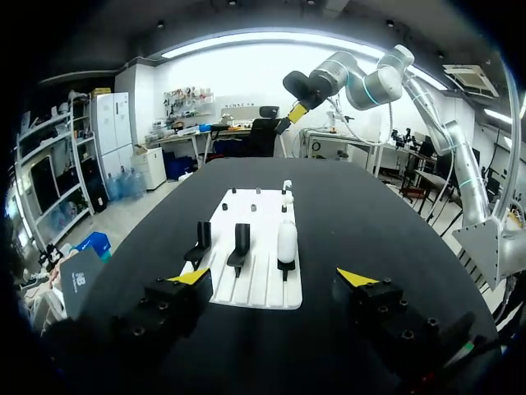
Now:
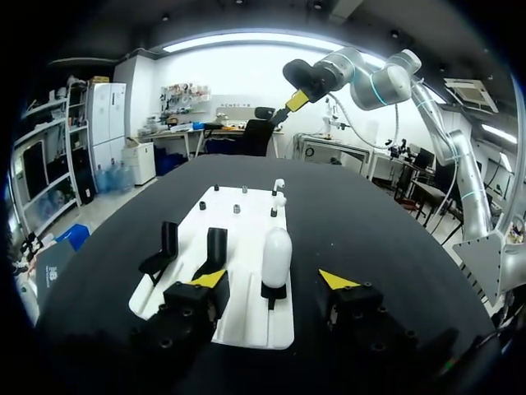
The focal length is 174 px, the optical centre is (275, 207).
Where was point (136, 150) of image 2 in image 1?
[145, 156]
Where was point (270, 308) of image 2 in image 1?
[284, 279]
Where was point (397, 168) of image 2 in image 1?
[403, 157]
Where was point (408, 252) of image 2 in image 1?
[401, 237]
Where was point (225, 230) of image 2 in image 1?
[248, 225]
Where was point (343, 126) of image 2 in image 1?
[347, 118]
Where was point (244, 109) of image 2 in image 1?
[248, 108]
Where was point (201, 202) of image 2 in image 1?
[223, 204]
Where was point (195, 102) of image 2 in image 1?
[199, 105]
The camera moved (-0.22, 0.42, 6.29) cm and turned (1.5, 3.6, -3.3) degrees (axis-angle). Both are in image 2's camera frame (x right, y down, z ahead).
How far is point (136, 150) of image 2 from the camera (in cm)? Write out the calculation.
Same point in image 1: (145, 156)
Lens distortion: too large to triangulate
Depth ≈ 179.5 cm
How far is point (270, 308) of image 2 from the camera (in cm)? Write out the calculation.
Same point in image 1: (284, 279)
Lens distortion: too large to triangulate
Depth ≈ 13.8 cm
